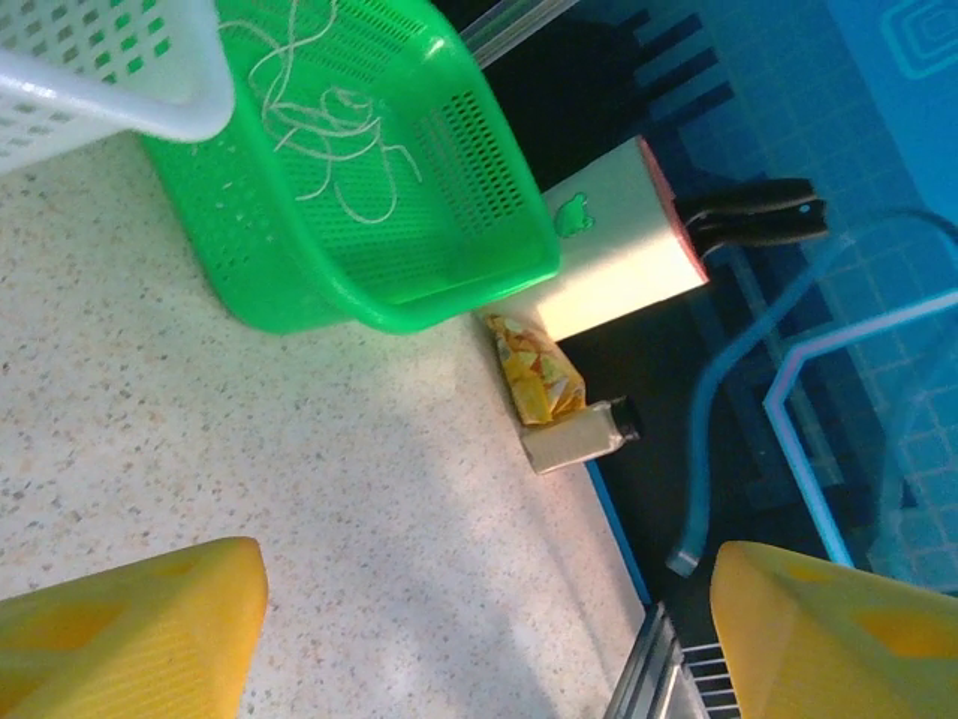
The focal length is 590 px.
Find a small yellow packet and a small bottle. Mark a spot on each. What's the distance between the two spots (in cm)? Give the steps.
Small yellow packet: at (547, 385), depth ≈ 53.7 cm
Small bottle: at (600, 427), depth ≈ 52.2 cm
Difference across the image ≈ 5.9 cm
Depth difference = 53.7 - 52.2 = 1.5 cm
Total distance = sqrt(difference across the image^2 + depth difference^2) = sqrt(5.9^2 + 1.5^2) = 6.1 cm
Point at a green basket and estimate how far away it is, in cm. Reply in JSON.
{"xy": [467, 240], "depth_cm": 58.2}
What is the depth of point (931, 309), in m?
0.566
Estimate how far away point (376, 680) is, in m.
0.312
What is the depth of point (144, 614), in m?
0.067
